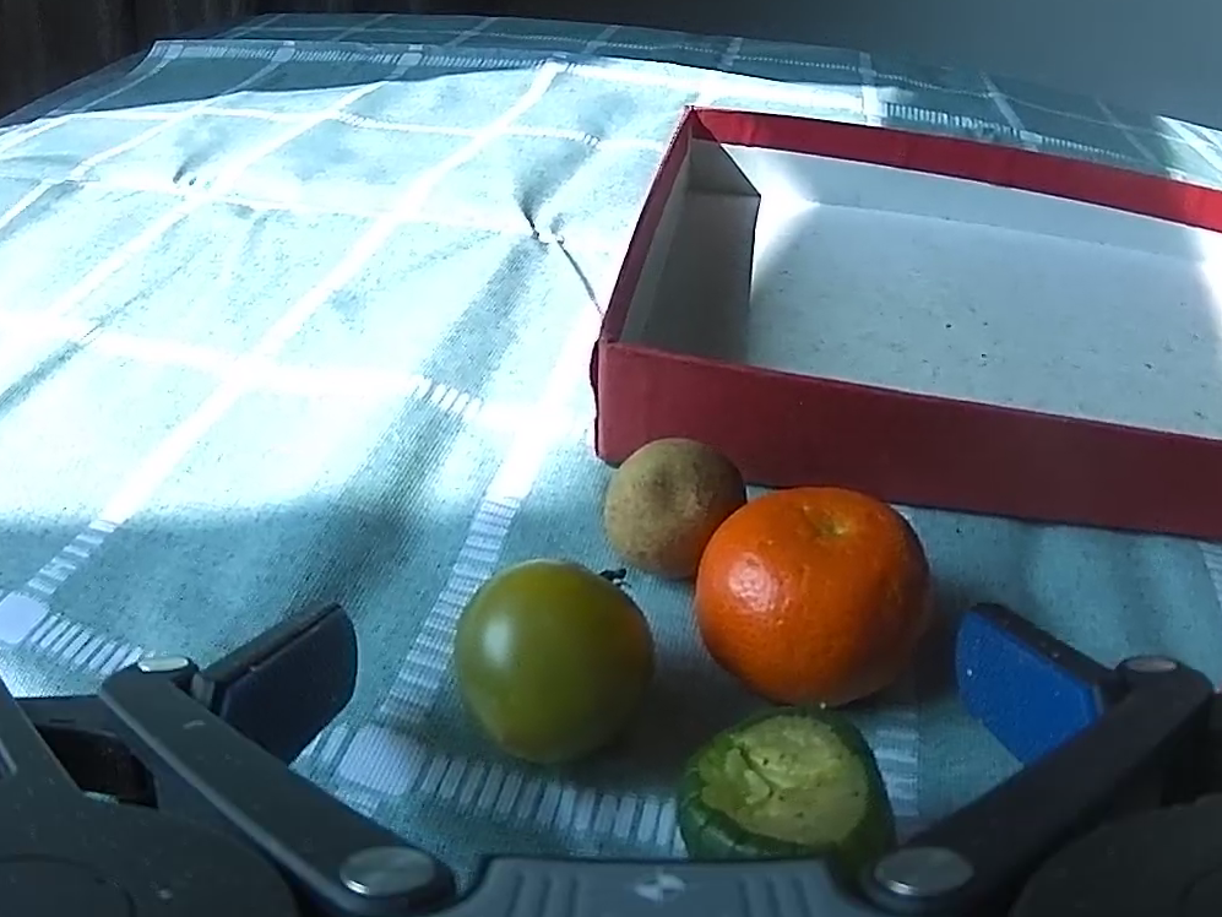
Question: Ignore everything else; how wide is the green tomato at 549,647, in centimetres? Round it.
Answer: ~3 centimetres

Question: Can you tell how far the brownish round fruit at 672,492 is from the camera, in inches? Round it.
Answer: ~7 inches

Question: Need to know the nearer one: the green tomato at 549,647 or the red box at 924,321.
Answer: the green tomato

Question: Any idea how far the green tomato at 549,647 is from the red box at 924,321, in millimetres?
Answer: ~189 millimetres

